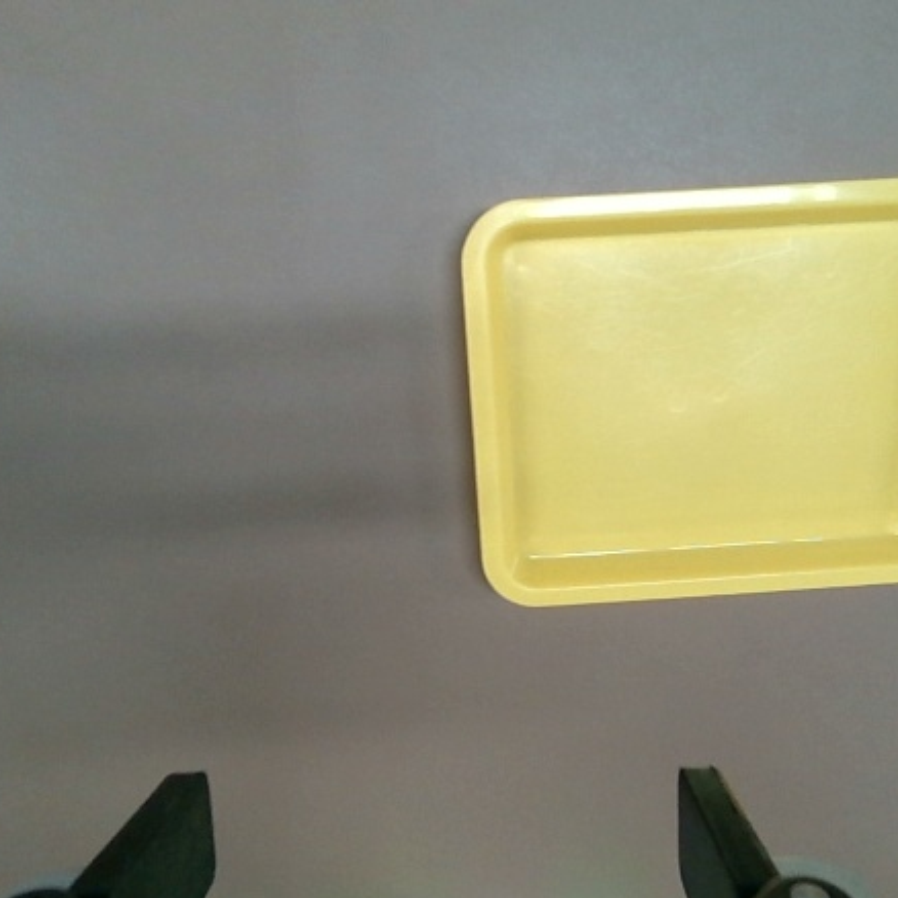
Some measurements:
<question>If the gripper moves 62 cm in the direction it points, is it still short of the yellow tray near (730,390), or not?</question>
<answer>No.</answer>
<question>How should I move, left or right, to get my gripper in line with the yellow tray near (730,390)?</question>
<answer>Right.</answer>
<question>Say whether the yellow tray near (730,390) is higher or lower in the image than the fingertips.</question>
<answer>Higher.</answer>
